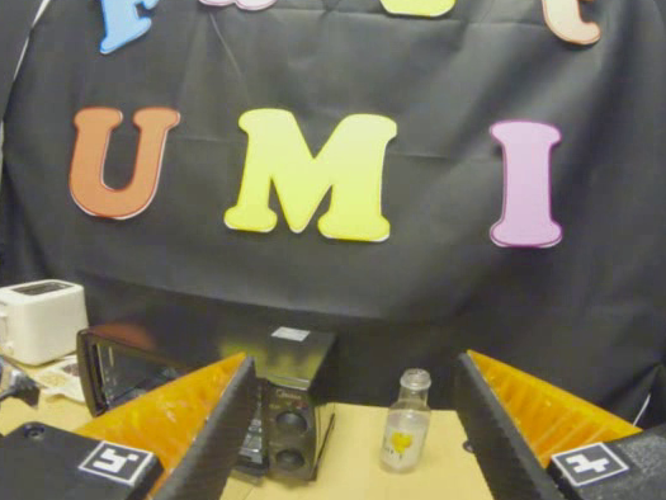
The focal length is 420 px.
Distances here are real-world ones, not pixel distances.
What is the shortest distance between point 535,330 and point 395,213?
1.429 ft

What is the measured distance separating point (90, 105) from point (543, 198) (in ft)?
3.865

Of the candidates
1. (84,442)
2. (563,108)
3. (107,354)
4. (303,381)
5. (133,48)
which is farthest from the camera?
(133,48)

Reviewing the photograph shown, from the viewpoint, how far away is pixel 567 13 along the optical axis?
0.773 meters

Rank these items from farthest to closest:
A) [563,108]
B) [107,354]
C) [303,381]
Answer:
[563,108] → [107,354] → [303,381]

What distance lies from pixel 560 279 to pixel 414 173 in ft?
1.398

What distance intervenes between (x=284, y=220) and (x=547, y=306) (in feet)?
2.037

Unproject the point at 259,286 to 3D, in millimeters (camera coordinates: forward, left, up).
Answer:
(883, 161, -92)

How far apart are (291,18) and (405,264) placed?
0.735 meters

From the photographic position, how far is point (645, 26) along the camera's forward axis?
2.382ft

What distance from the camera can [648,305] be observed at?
76.4cm

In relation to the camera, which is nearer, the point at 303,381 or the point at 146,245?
the point at 303,381

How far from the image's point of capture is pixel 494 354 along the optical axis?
82.8 cm

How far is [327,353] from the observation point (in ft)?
1.875

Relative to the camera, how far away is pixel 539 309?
81.3 centimetres

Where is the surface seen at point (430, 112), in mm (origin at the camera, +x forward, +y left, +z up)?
(836, -216, 342)

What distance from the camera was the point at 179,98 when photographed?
884mm

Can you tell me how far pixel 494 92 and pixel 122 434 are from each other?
955mm

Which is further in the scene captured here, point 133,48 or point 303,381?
point 133,48

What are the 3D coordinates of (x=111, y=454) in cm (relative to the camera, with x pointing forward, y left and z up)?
(7.0, 4.9, -5.3)

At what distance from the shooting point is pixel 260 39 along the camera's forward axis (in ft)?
2.856

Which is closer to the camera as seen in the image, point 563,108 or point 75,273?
point 563,108

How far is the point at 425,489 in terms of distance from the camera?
48.1cm
